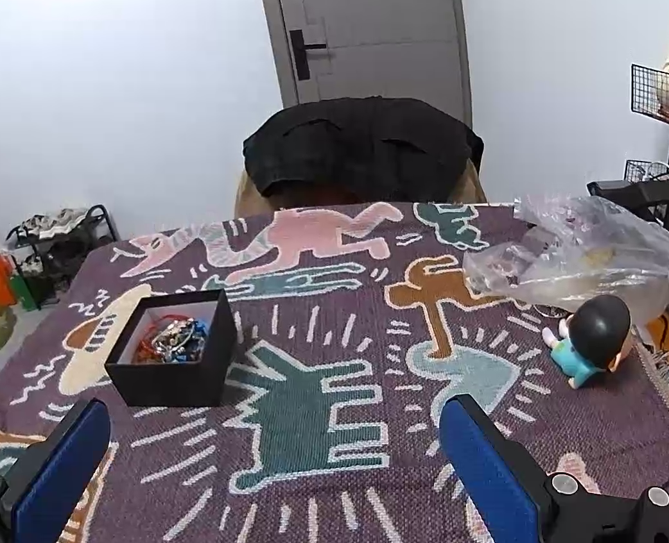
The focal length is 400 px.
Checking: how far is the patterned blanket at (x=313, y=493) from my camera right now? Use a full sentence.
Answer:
Along the camera's viewing axis, the patterned blanket at (x=313, y=493) is 10.4 inches out.
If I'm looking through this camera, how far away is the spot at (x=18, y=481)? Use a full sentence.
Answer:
The depth at the spot at (x=18, y=481) is 2.1 inches.
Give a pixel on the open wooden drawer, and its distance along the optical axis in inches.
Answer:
I'd need a view that shows the open wooden drawer, and this one doesn't.
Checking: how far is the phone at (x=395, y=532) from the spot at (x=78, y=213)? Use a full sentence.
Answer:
I don't see the phone anywhere in the frame.
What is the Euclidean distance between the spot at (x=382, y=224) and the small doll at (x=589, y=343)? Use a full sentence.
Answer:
A string stretched from the spot at (x=382, y=224) to the small doll at (x=589, y=343) would measure 14.8 inches.
